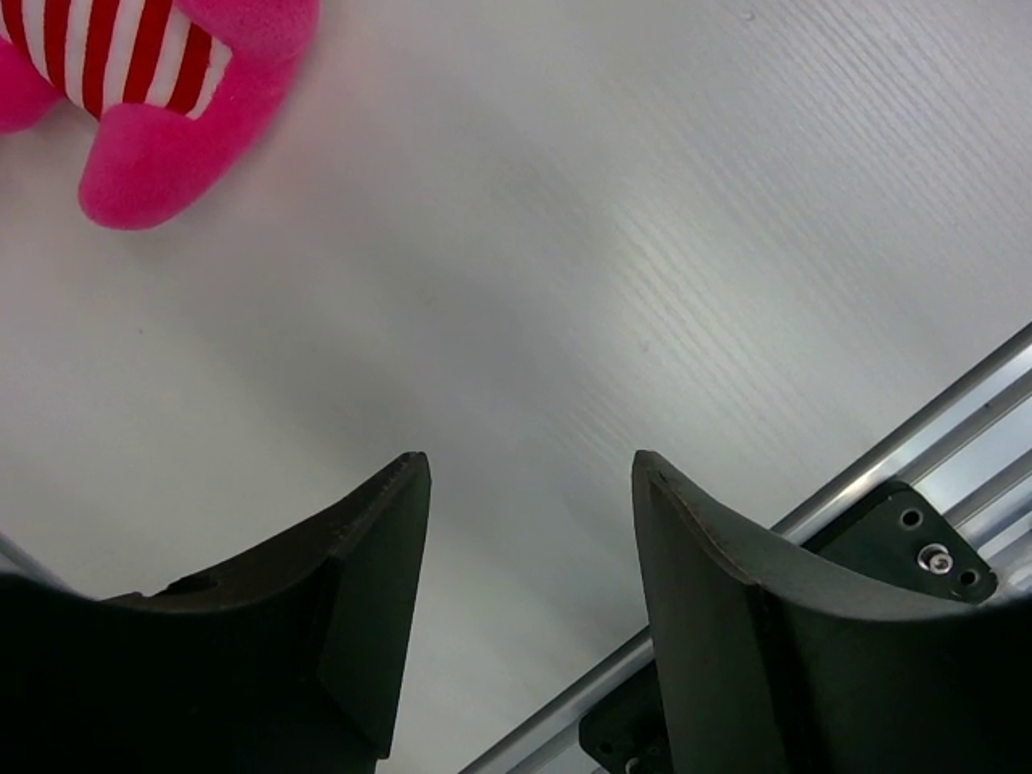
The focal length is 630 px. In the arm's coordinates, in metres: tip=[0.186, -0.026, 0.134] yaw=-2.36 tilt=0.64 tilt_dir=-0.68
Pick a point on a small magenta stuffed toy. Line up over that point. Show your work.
Small magenta stuffed toy: at (184, 79)
Going straight down, the gripper lands at: (555, 365)
Error right in the picture: about -0.116 m
Error up in the picture: about 0.104 m
Picture right, in the arm's axes = (cos(yaw), sin(yaw)) = (cos(-2.36), sin(-2.36)) = (-0.710, -0.704)
Picture up, in the arm's axes = (-sin(yaw), cos(yaw)) = (0.704, -0.710)
Move = error right * picture right + error up * picture up = -0.116 * (-0.710, -0.704) + 0.104 * (0.704, -0.710) = (0.156, 0.008) m
Target = tip + move = (0.186, -0.026) + (0.156, 0.008) = (0.342, -0.018) m
Length of the move = sqrt(0.156^2 + 0.008^2) = 0.156 m
Lined up to begin with (within 0.02 m)? 0.156 >= 0.02, so no
